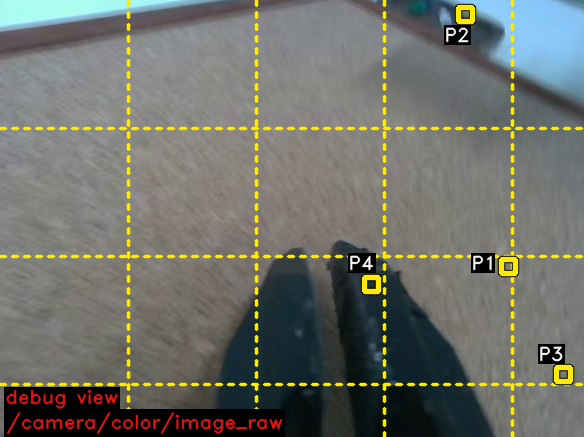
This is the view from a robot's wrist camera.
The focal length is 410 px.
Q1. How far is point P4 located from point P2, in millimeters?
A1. 332 millimeters.

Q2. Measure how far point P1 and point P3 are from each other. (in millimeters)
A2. 36 millimeters.

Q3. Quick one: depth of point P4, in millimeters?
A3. 73 millimeters.

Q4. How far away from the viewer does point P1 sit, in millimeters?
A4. 131 millimeters.

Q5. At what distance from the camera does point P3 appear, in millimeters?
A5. 107 millimeters.

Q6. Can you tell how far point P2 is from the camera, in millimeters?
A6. 325 millimeters.

